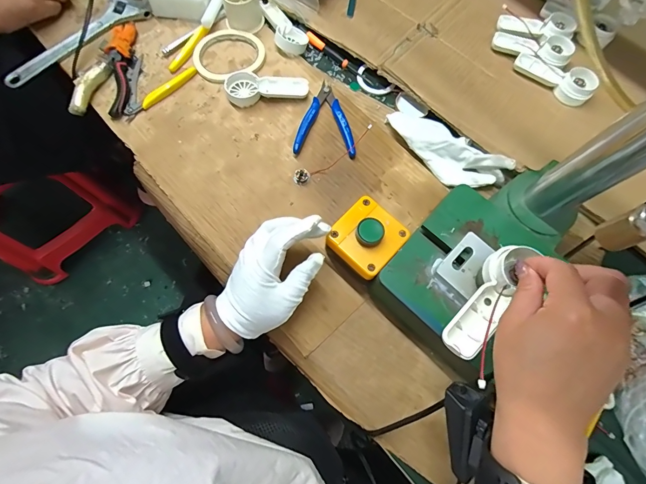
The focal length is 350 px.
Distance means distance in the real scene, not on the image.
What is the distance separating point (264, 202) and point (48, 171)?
21.98 inches

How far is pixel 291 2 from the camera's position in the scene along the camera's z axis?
51.8cm

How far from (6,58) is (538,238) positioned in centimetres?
70.3

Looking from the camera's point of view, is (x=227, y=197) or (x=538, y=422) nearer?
(x=538, y=422)

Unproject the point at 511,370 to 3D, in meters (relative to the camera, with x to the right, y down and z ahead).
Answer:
(0.124, 0.084, 0.237)

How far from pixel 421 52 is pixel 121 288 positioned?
1028 mm

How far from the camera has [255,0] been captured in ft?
1.62

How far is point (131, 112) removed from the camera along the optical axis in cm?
46.4

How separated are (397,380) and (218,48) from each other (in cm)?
50.5

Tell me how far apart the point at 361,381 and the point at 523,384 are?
0.18 meters

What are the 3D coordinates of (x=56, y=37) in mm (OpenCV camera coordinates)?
(-379, -290, 480)

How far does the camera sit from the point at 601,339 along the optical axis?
0.709ft

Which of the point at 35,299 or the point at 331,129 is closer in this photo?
the point at 331,129

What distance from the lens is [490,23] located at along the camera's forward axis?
21.21 inches

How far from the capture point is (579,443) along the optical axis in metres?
0.22

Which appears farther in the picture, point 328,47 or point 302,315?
point 328,47

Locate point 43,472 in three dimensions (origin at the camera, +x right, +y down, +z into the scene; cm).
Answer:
(-16.3, 13.4, 20.7)

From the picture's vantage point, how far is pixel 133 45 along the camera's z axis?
19.23 inches

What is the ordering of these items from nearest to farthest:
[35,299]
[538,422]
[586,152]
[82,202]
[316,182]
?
[538,422]
[586,152]
[316,182]
[35,299]
[82,202]

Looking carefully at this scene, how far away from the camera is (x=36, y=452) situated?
0.723 feet

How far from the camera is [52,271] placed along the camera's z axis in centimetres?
98.4

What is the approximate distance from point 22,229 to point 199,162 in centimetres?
113.1

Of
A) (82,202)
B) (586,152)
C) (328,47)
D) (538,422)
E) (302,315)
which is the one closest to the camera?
(538,422)
